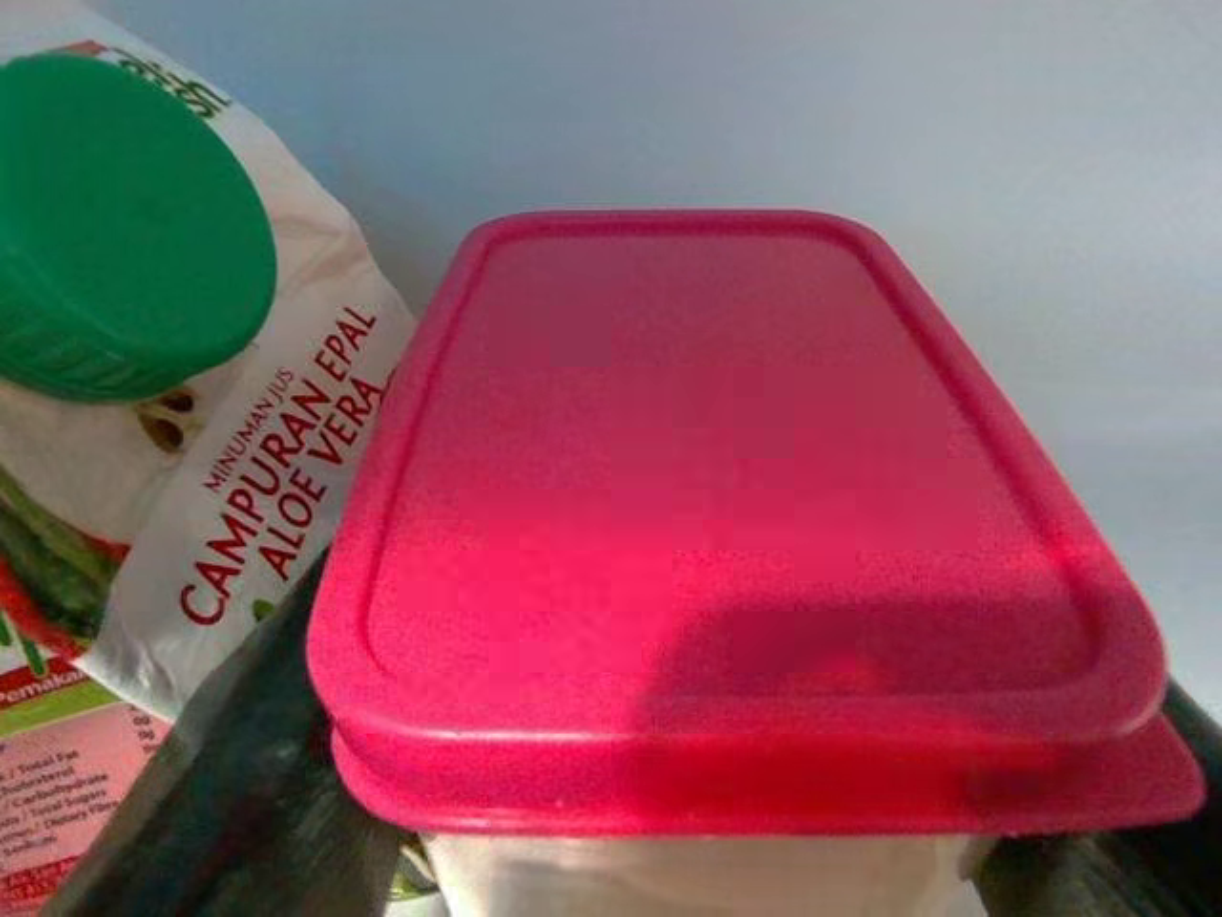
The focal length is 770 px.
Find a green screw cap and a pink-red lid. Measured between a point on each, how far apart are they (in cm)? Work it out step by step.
Green screw cap: at (125, 230), depth ≈ 6.9 cm
Pink-red lid: at (734, 509), depth ≈ 6.2 cm
Difference in the image plane ≈ 5.9 cm
Depth difference = 6.9 − 6.2 = 0.7 cm
Total distance = √(difference in the image plane² + depth difference²) = √(5.9² + 0.7²) = 5.9 cm
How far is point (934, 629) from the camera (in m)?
0.055
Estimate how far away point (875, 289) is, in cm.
8.5
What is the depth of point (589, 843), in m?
0.061
